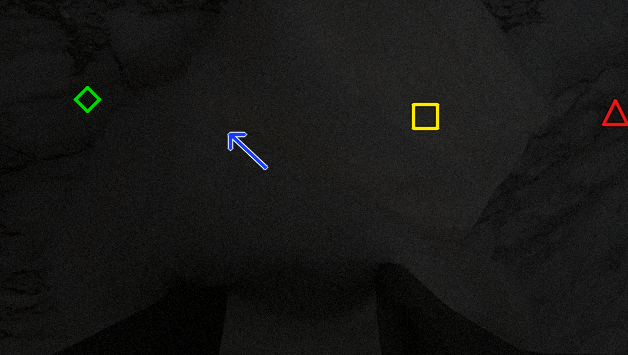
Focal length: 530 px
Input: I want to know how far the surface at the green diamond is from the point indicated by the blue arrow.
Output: 4.1 centimetres
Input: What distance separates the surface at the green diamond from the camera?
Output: 13.8 centimetres
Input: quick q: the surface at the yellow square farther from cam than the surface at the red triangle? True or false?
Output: False
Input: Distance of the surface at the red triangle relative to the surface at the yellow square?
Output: 19.5 centimetres
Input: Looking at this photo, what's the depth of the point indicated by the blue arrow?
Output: 12.7 centimetres
